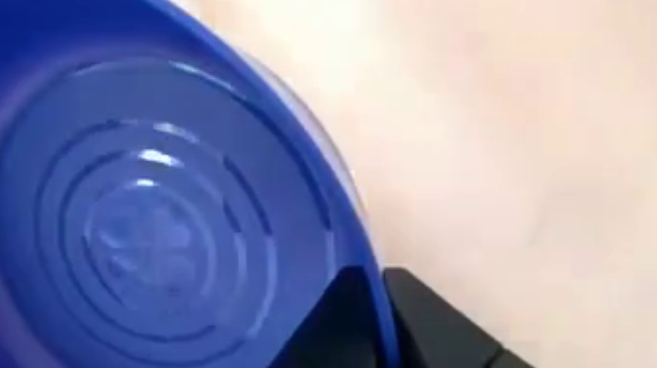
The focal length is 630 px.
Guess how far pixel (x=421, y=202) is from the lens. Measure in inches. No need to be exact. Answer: 8in
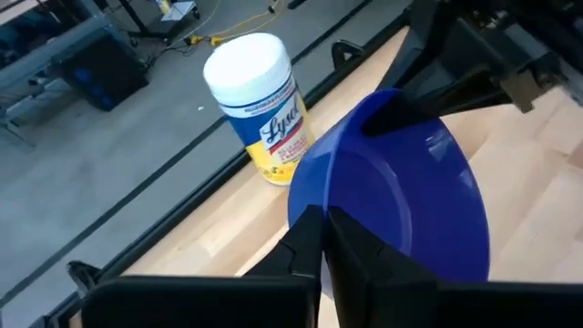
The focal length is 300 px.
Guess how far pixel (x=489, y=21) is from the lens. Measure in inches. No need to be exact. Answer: 5in
